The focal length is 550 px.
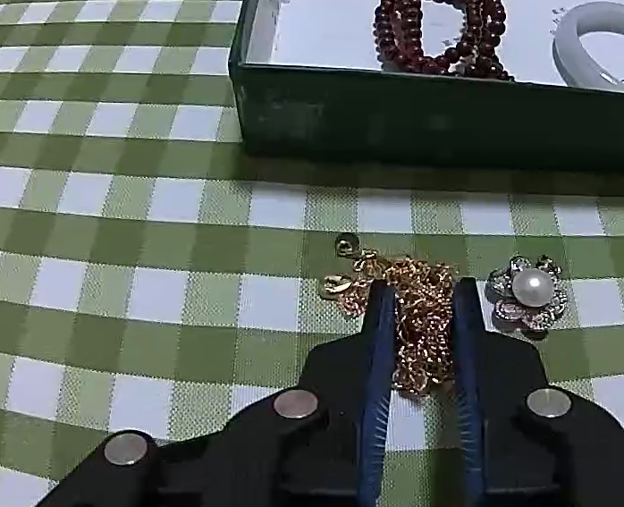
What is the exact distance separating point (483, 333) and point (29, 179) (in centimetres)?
13.6

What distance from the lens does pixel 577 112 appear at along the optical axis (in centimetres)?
13.1

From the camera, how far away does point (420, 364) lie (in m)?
0.13

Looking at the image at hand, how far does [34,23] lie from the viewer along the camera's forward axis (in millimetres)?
192

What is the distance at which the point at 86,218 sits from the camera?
148 mm

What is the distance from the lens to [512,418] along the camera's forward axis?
0.08 m

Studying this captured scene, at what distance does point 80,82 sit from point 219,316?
10.1 cm

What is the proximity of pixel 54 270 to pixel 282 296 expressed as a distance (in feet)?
0.21

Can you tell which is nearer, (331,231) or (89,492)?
(89,492)

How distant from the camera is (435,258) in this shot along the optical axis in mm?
143

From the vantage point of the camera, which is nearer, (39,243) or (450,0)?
(39,243)

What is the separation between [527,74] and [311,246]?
0.10m

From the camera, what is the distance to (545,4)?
202mm

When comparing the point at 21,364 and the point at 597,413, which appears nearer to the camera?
the point at 597,413

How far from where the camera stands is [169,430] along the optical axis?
12.0cm

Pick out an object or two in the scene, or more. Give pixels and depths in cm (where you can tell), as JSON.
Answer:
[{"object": "gold chain", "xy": [424, 347]}, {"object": "dark red bead bracelet", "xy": [438, 25]}, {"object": "pearl flower brooch", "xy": [527, 291], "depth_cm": 13.1}, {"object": "green tray", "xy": [513, 141], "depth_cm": 14.5}]

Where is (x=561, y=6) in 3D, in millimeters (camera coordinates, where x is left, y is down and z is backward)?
(-106, -106, -203)

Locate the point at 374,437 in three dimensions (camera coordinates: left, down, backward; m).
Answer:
(-0.009, 0.029, -0.082)
